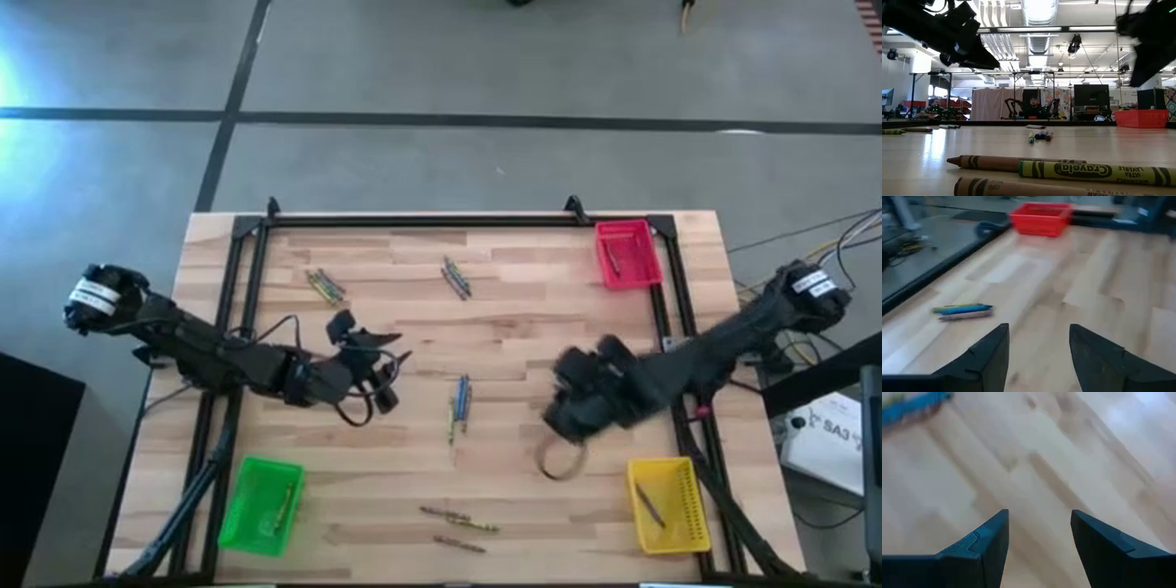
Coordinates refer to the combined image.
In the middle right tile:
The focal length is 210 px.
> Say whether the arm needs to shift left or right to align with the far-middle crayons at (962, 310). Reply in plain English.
It's left for the far-middle crayons at (962, 310).
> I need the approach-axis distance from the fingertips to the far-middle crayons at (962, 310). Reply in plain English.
Around 0.219 m forward.
